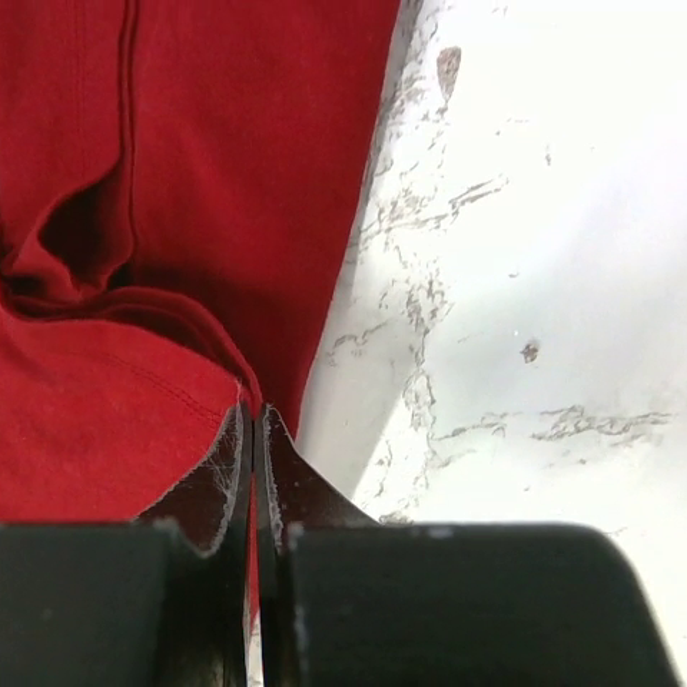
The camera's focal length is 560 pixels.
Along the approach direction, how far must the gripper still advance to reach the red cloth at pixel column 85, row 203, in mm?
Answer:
~102mm
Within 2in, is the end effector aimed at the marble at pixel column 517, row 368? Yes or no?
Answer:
No
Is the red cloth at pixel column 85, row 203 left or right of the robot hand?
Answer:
Left
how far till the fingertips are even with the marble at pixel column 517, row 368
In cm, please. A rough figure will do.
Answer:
~4cm
